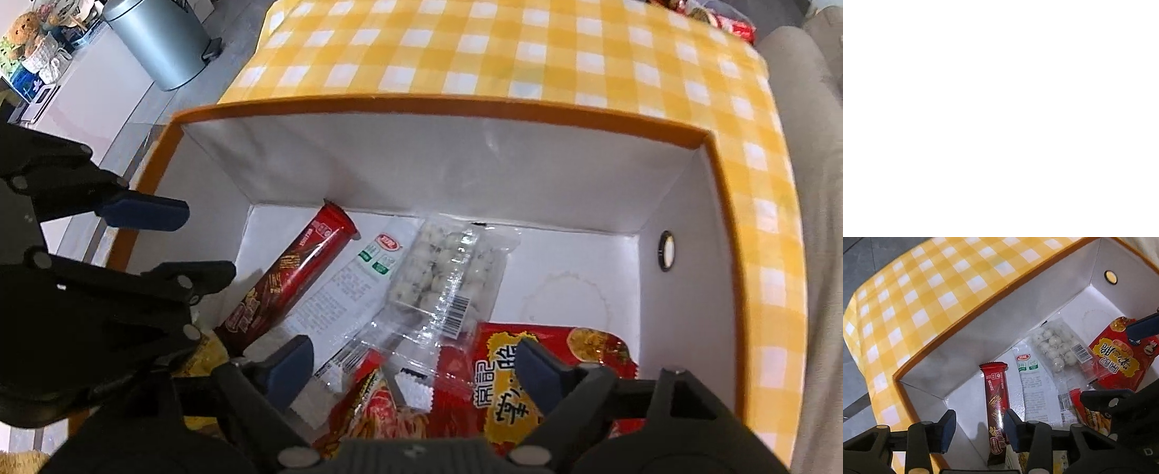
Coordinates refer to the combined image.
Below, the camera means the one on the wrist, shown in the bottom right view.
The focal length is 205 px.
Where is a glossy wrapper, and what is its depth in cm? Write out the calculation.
Location: (996, 401)
Endpoints: (993, 362), (1001, 464)
Apparent size = √((1001 - 993)² + (464 - 362)²) = 102 px
Real size ≈ 12.5 cm
Depth = focal length · real size / apparent size = 205 · 12.5 / 102 = 25.1 cm
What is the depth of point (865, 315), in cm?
37.6
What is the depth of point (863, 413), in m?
0.78
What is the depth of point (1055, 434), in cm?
9.2
